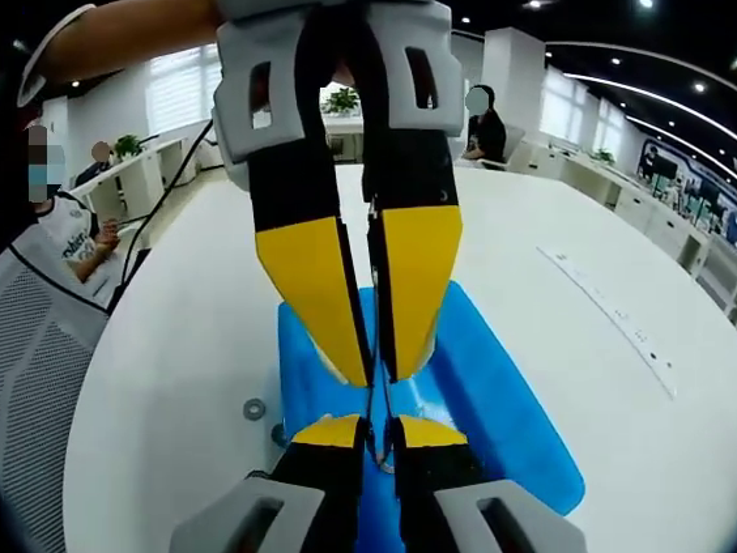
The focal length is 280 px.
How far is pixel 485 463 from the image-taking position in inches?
5.03

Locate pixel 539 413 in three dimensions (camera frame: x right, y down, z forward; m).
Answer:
(0.083, 0.066, 0.104)

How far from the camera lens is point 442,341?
0.633 ft

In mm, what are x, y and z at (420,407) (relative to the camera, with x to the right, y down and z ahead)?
(33, 84, 162)

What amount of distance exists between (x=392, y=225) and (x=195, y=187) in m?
4.106

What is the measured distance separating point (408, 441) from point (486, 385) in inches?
3.37

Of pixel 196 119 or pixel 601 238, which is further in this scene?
pixel 196 119

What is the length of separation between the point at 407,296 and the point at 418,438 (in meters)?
0.052

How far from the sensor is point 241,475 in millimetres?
119

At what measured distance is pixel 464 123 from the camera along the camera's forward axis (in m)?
0.069

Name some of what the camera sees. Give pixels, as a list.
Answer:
- tweezers (379, 424)

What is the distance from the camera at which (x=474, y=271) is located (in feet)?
0.968

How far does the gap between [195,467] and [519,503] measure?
176mm

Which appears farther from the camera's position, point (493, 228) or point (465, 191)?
point (465, 191)

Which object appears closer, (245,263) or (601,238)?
(245,263)

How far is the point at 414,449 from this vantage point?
0.248ft

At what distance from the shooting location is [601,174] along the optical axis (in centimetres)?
180.1

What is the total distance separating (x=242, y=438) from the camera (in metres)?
0.139
